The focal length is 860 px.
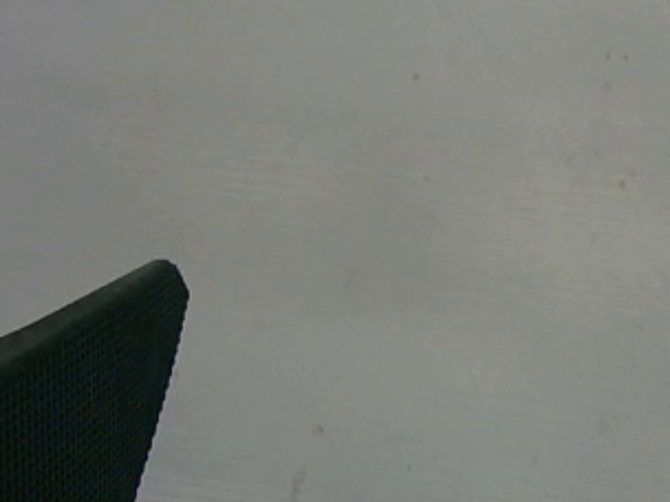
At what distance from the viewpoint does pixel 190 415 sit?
360mm

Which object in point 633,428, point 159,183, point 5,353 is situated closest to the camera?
point 5,353

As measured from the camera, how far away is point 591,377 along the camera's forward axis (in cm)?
35.1

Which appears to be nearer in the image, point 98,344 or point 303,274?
point 98,344

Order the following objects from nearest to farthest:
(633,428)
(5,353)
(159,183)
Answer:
(5,353)
(633,428)
(159,183)

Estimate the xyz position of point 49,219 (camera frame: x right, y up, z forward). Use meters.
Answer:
(-0.114, 0.014, 0.371)

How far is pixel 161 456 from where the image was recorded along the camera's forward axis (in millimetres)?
359

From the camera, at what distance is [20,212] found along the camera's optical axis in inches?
14.66

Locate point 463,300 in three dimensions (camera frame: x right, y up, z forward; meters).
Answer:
(0.054, -0.021, 0.357)

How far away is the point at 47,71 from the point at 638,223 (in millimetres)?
258

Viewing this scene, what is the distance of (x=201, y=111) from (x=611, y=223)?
181 millimetres

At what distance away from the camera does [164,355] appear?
15.1 centimetres

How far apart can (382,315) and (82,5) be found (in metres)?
0.184

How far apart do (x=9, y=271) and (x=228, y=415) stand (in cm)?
10.5

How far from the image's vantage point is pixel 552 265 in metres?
0.356

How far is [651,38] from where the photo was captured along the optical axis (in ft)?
1.190

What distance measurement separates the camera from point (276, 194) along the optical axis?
0.366m

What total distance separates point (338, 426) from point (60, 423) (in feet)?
0.810

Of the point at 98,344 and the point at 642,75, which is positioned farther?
the point at 642,75

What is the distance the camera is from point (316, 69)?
371mm

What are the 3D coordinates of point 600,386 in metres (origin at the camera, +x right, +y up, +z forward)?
(0.110, -0.057, 0.350)

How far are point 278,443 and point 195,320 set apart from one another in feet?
0.196
